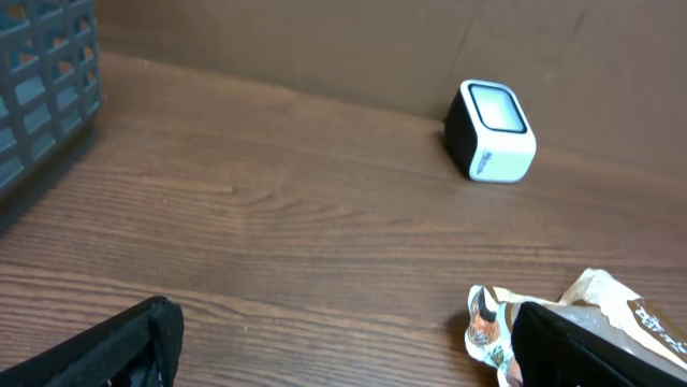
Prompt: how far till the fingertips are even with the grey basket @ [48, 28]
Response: 190 millimetres.

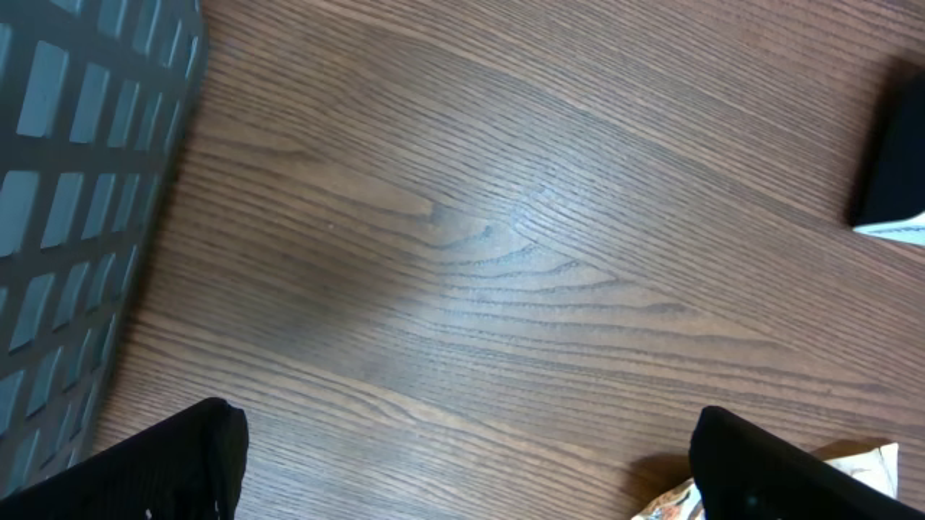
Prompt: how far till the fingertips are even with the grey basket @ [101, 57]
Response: 91 millimetres.

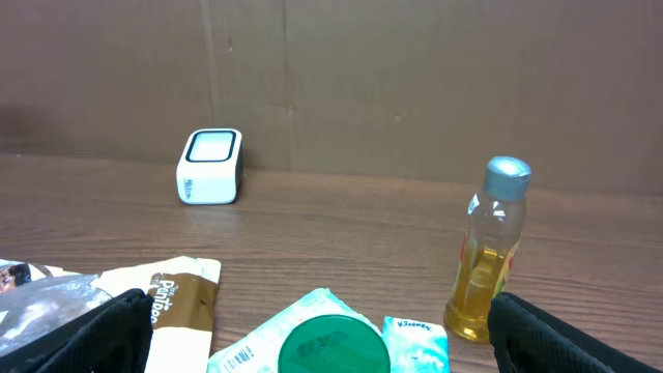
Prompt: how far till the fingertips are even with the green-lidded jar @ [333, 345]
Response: 63 millimetres.

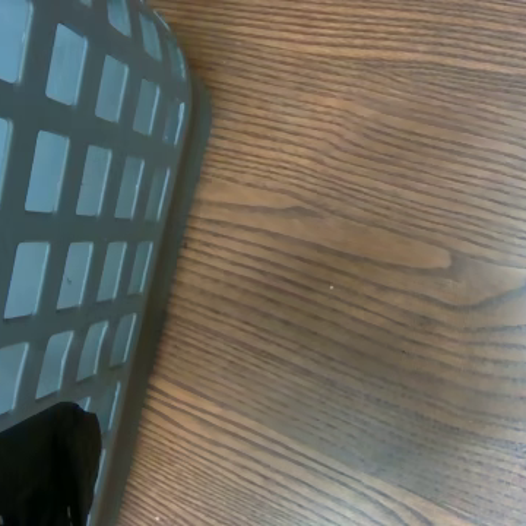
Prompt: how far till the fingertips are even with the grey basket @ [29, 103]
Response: 74 millimetres.

